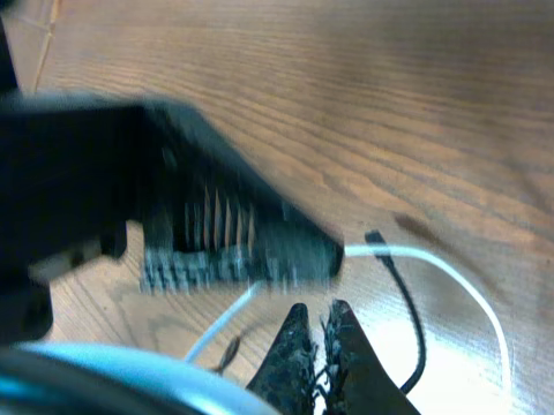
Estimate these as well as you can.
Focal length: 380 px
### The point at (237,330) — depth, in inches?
14.3 in, roughly.

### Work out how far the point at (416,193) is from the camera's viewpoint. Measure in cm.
Close to 26.7 cm.

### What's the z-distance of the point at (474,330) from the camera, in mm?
That's 231 mm.

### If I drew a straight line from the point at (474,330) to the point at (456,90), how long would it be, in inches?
Around 6.5 in.

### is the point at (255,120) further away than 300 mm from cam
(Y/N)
Y

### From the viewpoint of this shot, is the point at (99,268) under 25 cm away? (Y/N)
N

